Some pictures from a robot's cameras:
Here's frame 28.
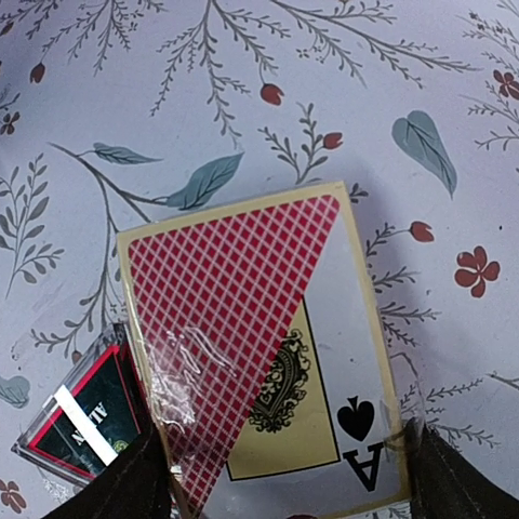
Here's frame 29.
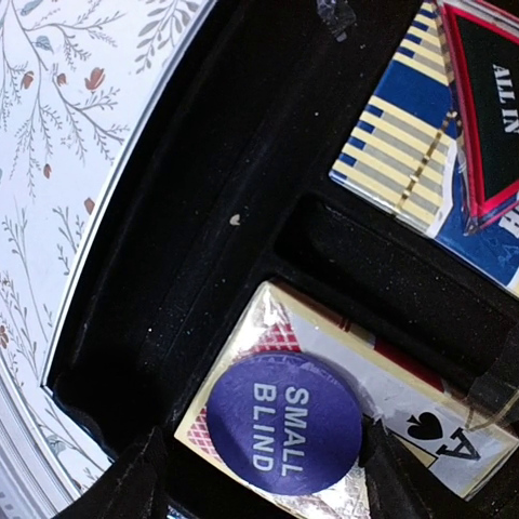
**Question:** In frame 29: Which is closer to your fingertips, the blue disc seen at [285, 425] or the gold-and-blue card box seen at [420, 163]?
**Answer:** blue disc

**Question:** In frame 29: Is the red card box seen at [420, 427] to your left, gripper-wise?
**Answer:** No.

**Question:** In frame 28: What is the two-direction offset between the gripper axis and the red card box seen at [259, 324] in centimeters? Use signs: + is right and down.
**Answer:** -0.7, -3.5

